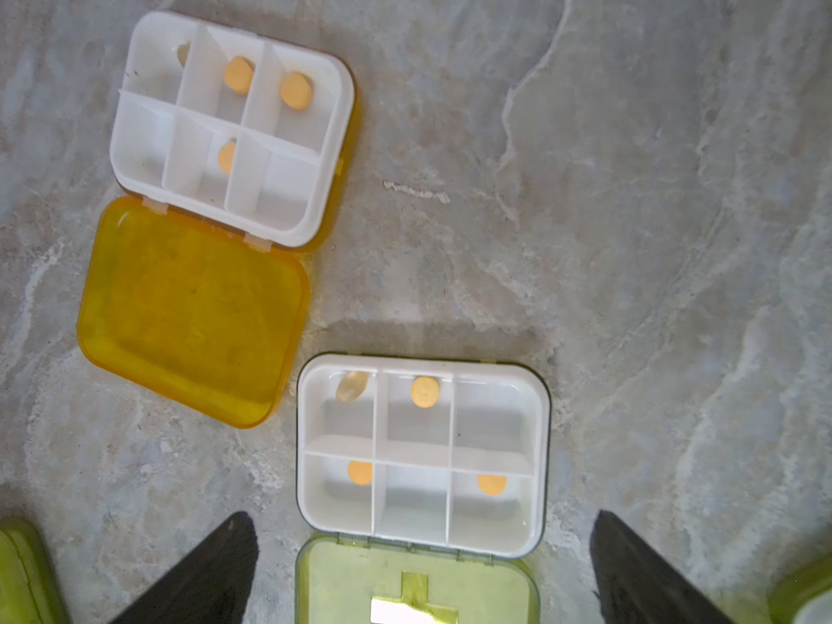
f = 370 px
Suppose the orange-lidded pillbox located at [227, 125] stays put and the gripper edges right from the camera's view. Does the gap between them shrink? no
Suppose this picture is shown in a mirrored, selfie-style preview. Does the green-lidded pillbox located at [422, 452] appear on the right or left side of the orange-lidded pillbox located at [227, 125]? left
If the photo is rotated 90 degrees clockwise, which ends up farther left: the orange-lidded pillbox located at [227, 125] or the green-lidded pillbox located at [422, 452]? the green-lidded pillbox
